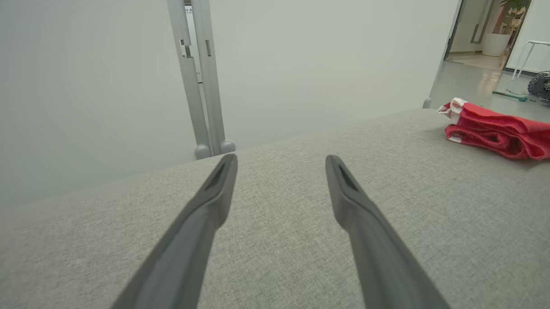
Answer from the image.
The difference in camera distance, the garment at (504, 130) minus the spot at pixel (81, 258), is 4.7 in.
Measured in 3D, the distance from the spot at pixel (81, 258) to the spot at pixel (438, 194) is 13.3 in.
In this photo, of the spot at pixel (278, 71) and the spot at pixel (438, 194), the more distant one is the spot at pixel (278, 71).
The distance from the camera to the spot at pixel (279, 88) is 24.1 in.
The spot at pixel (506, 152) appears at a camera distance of 11.7 in.
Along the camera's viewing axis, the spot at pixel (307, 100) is 26.4 in out.
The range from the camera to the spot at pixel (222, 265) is 6.5 in.
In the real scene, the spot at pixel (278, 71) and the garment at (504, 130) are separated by 18.4 in, point to point.
